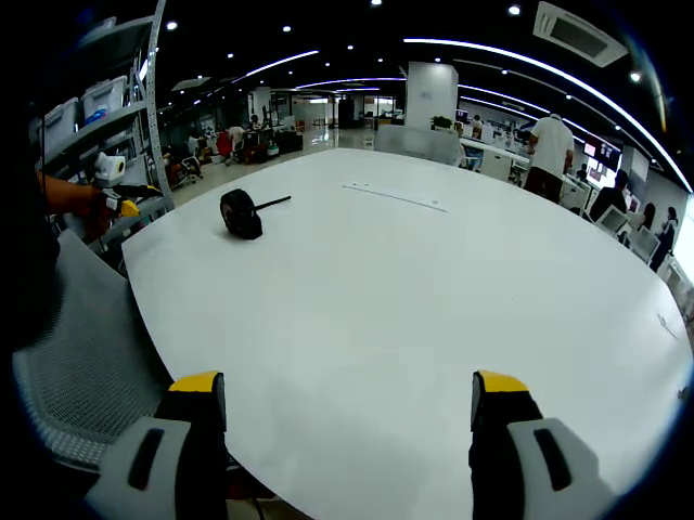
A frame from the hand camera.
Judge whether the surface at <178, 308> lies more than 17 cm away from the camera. yes
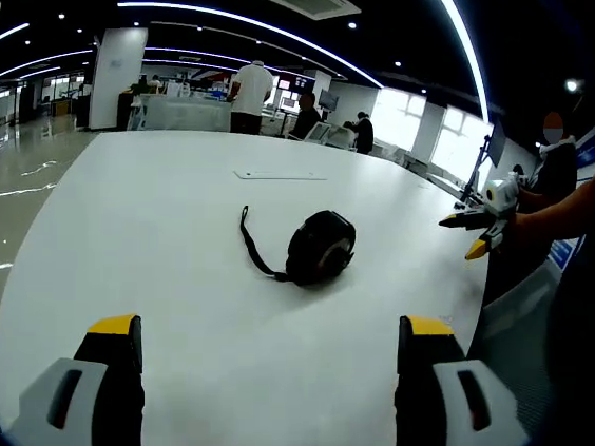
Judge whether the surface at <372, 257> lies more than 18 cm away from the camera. yes
